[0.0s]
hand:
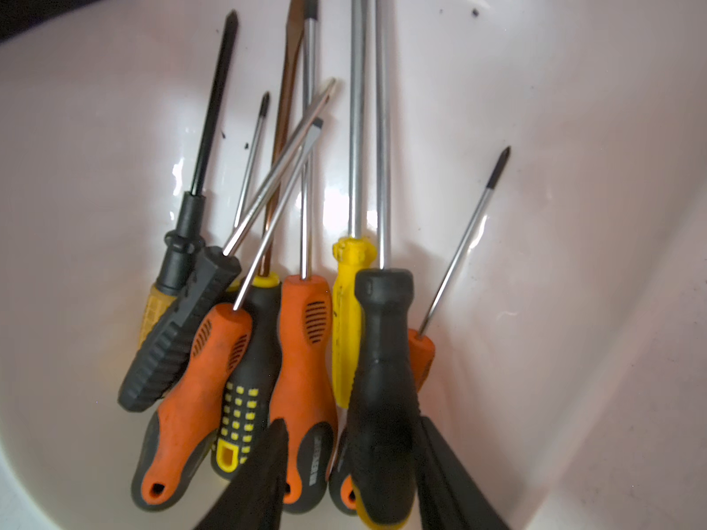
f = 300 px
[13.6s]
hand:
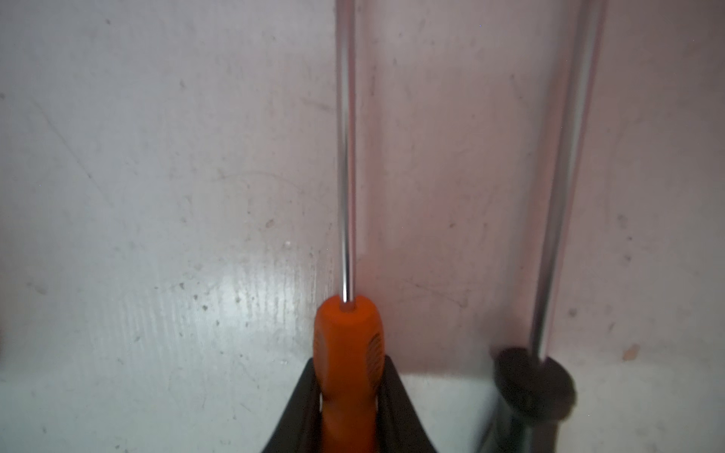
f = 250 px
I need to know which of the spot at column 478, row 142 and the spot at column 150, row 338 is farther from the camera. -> I'd go with the spot at column 150, row 338.
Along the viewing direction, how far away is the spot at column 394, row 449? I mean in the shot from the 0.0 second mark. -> Depth: 9.1 cm.
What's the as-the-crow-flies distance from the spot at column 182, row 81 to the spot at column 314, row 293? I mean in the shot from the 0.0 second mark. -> Best guess: 9.0 cm.
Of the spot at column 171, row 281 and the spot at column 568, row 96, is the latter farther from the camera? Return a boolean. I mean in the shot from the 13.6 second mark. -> False
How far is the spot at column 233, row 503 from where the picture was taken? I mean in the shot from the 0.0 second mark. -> That's 6.1 cm.
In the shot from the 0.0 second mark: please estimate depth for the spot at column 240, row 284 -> Depth: 12.3 cm.
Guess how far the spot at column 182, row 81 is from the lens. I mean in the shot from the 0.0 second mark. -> 11.3 cm, roughly.
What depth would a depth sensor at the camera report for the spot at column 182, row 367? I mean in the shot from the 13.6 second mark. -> 10.4 cm, roughly.
